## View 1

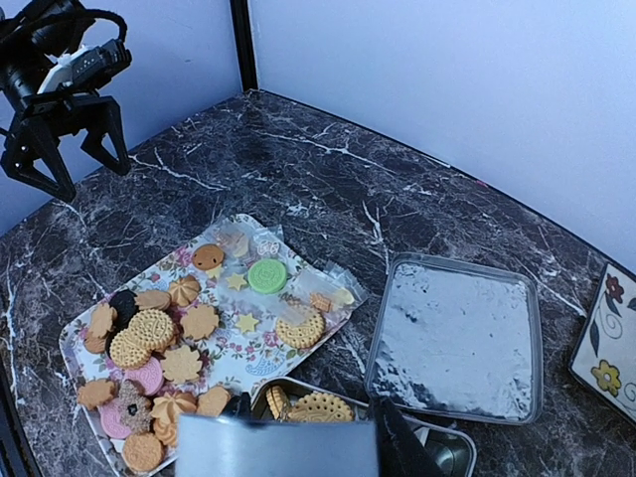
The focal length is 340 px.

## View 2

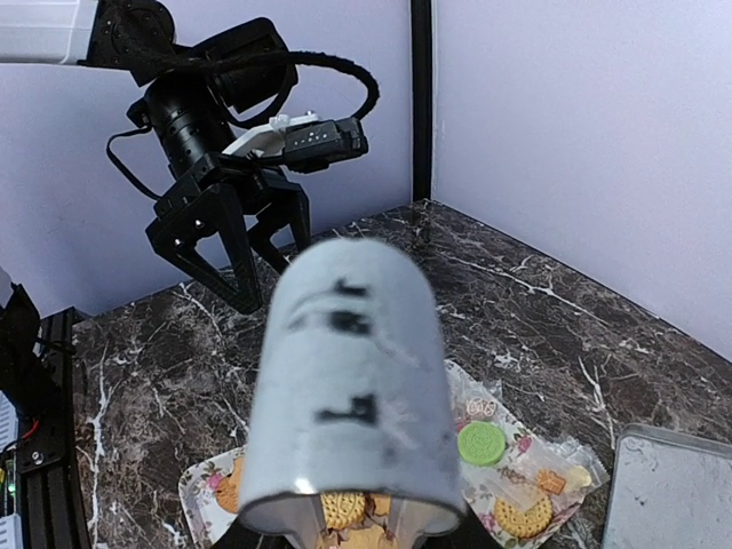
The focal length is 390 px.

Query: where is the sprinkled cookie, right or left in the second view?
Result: Right.
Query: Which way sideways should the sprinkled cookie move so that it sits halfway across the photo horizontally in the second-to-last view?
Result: Right.
